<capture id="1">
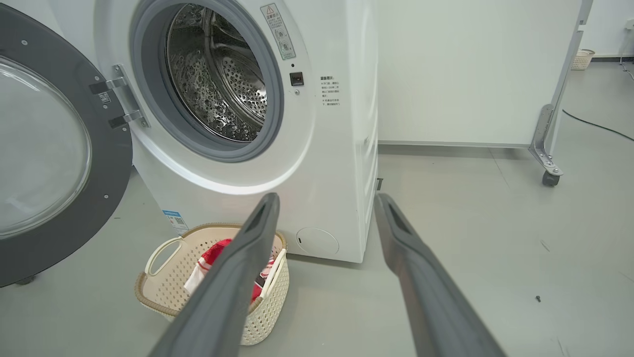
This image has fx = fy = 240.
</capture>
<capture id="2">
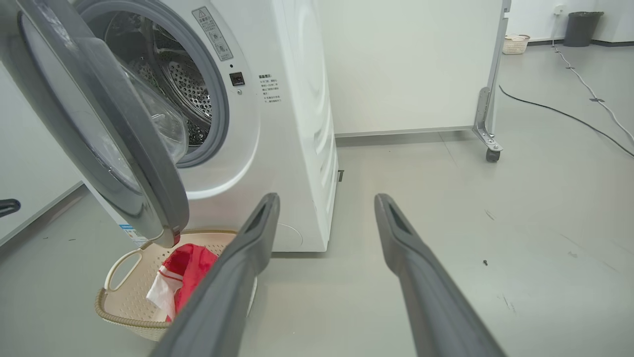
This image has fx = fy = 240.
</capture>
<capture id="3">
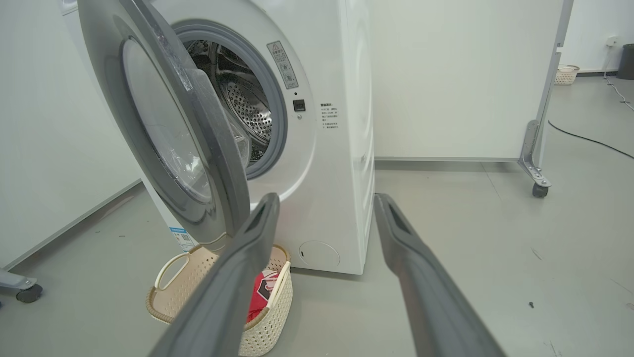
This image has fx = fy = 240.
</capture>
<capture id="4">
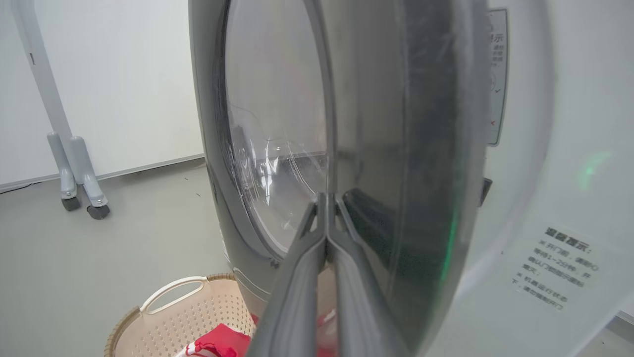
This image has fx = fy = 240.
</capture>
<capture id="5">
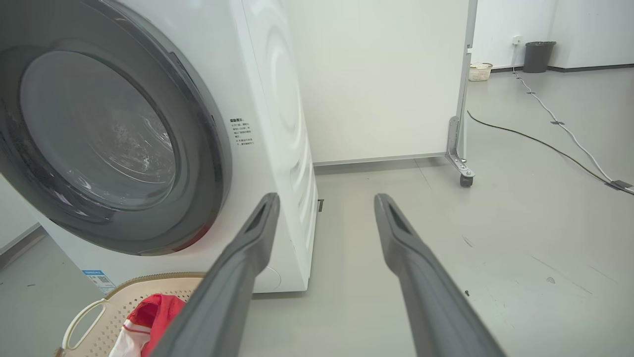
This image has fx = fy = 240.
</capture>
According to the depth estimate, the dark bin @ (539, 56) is 216.6 centimeters from the camera.
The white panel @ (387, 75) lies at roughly 83.2 centimeters from the camera.
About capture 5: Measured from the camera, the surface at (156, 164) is 46.0 centimeters away.
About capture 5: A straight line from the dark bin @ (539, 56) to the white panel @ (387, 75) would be 247.8 centimeters long.
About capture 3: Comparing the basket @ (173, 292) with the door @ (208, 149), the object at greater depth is the basket.
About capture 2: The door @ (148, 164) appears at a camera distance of 25.2 centimeters.
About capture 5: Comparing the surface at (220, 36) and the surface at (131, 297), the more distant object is the surface at (131, 297).
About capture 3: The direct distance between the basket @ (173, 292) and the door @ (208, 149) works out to 45.5 centimeters.
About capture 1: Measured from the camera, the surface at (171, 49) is 51.1 centimeters away.
